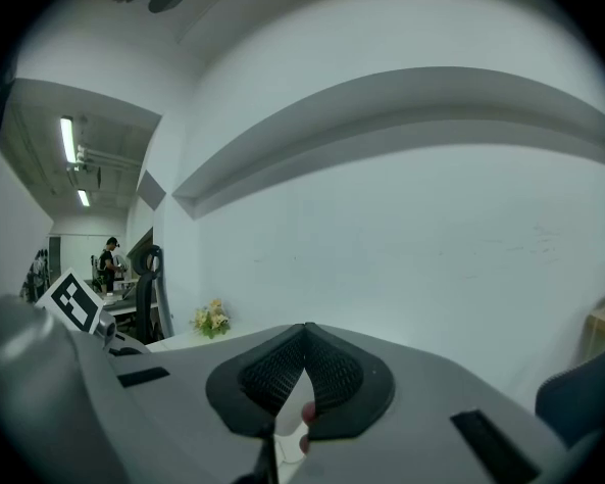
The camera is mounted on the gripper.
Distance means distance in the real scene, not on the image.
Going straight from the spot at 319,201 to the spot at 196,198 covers 85.2 cm.
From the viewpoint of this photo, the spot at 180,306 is 71.9 cm away.
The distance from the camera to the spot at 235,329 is 57.1 cm.
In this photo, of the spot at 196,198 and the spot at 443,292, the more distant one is the spot at 196,198.
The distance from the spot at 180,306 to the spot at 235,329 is 45.3 cm.
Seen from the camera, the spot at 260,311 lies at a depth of 58.6 cm.
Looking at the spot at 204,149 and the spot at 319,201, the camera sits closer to the spot at 319,201.
